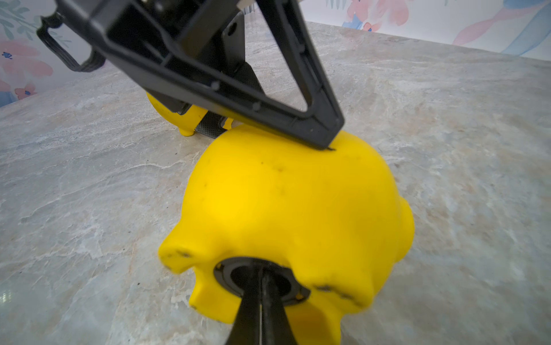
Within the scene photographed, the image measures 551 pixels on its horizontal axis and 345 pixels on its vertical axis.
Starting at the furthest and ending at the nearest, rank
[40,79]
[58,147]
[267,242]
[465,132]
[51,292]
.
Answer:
1. [40,79]
2. [58,147]
3. [465,132]
4. [51,292]
5. [267,242]

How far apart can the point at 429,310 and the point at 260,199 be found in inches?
5.58

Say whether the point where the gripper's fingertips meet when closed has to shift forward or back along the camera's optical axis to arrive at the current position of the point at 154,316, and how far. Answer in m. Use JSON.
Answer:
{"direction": "forward", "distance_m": 0.040}

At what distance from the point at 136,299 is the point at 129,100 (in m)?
0.315

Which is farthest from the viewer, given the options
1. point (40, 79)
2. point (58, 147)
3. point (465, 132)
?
point (40, 79)

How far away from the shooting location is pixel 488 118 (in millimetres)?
223

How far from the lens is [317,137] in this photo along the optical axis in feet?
0.244

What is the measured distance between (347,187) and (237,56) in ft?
0.386

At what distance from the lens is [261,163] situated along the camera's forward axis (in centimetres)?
7.4

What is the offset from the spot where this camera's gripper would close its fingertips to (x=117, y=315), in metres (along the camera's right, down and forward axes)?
(-0.104, 0.044, 0.042)

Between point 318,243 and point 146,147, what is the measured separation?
258 millimetres

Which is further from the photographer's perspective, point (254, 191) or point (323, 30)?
point (323, 30)

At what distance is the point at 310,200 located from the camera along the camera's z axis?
0.222ft

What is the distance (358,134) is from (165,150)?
9.36 inches

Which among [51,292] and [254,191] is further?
[51,292]

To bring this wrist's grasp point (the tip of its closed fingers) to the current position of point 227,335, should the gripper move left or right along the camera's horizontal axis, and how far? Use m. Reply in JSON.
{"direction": "left", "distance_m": 0.024}

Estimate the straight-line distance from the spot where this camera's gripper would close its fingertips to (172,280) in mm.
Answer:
92

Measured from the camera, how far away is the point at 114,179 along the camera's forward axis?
0.220 m

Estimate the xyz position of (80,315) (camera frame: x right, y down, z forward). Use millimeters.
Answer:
(-132, 97, 139)

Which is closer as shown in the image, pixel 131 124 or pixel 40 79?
pixel 131 124

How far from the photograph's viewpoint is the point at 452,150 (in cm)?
20.0

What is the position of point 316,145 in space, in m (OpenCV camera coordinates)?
(0.020, -0.009, 0.074)

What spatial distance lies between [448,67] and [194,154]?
0.403 meters

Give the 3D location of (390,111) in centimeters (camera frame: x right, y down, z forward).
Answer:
(16.4, -7.2, 24.8)

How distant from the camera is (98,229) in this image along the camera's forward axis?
7.18 inches

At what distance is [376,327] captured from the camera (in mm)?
121

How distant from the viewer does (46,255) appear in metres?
0.170
